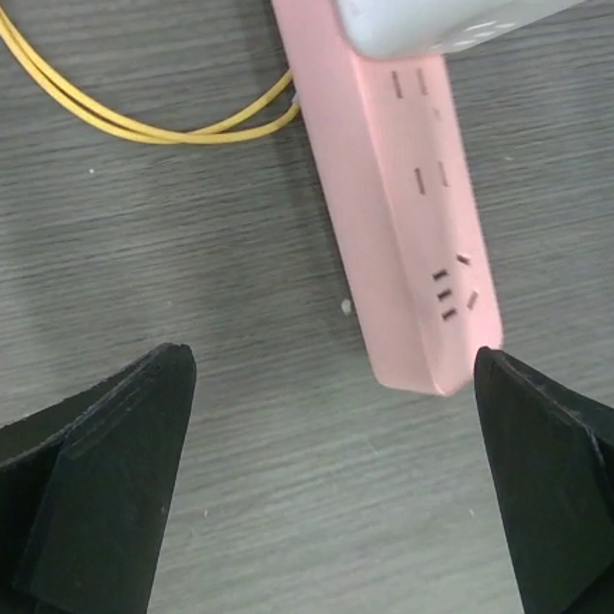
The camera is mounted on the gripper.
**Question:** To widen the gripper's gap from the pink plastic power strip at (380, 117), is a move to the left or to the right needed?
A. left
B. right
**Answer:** A

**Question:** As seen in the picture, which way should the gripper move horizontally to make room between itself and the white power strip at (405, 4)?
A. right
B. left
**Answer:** B

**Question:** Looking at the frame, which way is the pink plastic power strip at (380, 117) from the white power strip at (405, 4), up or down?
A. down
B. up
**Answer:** A

